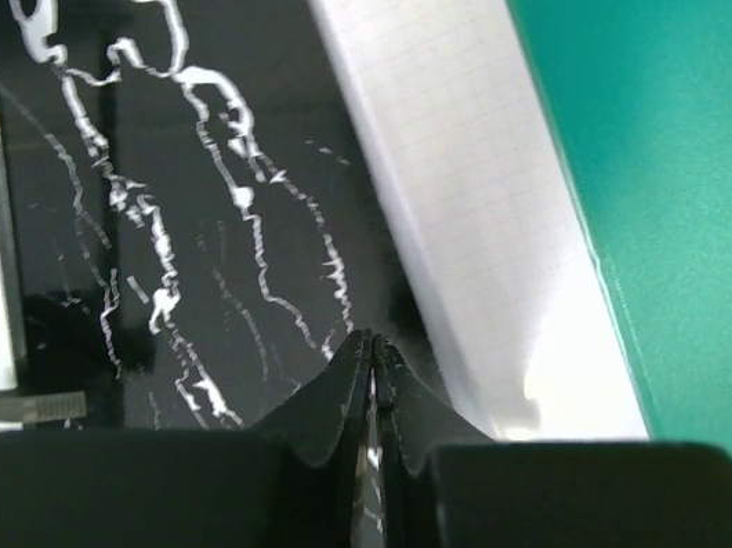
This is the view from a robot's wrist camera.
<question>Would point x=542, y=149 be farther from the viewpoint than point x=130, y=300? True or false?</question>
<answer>False</answer>
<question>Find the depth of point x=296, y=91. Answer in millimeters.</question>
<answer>Around 149 mm</answer>
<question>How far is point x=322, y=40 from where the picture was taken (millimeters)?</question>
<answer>Around 142 mm</answer>
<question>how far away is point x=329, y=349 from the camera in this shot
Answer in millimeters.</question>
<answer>Around 173 mm</answer>
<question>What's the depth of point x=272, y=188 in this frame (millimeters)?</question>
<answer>Around 162 mm</answer>
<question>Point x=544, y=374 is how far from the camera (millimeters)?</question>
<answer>Around 138 mm</answer>
